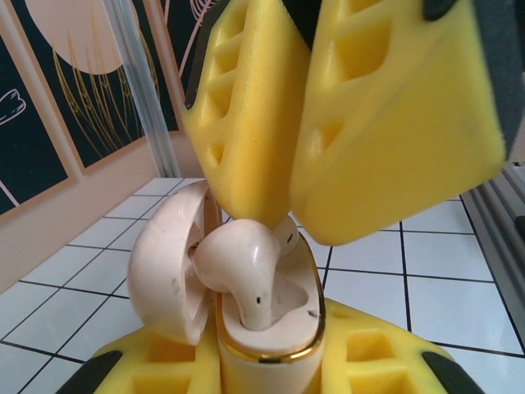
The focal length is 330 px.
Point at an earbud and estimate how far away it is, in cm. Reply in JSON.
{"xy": [241, 271], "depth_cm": 5.9}
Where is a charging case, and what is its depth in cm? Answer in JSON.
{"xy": [267, 332], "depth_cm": 6.1}
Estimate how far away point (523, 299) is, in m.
0.360
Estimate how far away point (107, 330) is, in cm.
41.2
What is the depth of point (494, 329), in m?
0.331
